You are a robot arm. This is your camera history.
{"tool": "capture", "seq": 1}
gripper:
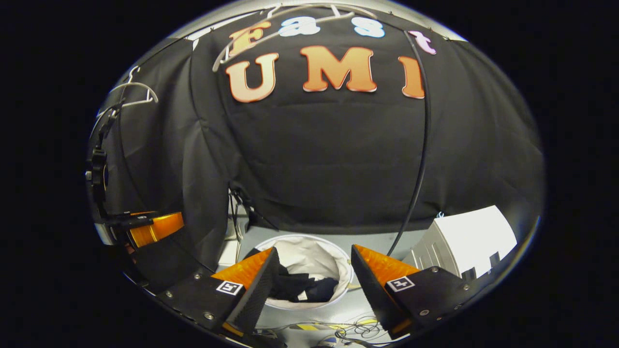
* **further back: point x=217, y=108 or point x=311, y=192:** point x=311, y=192
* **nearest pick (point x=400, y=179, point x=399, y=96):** point x=399, y=96
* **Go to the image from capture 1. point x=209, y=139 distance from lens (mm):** 784
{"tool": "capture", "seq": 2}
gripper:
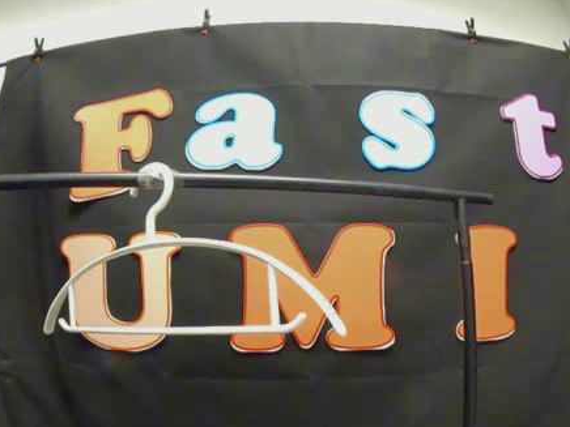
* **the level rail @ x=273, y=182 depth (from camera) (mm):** 486
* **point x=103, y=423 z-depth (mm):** 845
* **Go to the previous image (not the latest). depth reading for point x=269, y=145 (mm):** 832
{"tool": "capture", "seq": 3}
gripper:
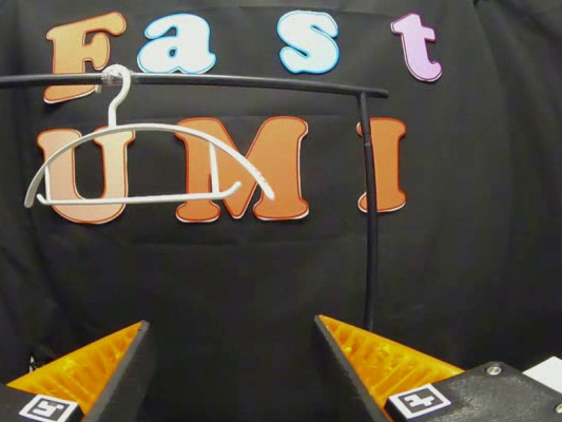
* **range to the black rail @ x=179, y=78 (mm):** 412
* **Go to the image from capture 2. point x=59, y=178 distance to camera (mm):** 422
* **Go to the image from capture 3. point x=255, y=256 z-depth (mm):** 946
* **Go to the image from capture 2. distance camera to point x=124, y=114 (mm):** 1055
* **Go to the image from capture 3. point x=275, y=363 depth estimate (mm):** 1012
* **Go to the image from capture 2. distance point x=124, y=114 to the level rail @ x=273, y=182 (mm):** 758
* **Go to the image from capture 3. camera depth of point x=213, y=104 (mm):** 888
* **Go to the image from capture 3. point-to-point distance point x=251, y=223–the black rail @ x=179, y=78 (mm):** 578
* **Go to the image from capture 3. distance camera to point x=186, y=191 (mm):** 906
